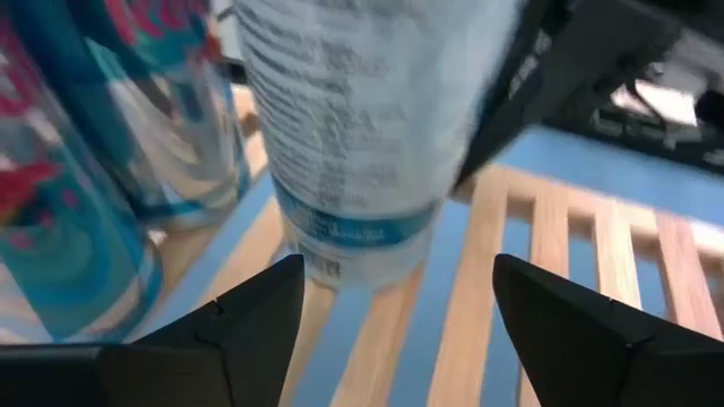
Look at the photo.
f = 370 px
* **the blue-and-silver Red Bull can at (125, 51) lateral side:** Left
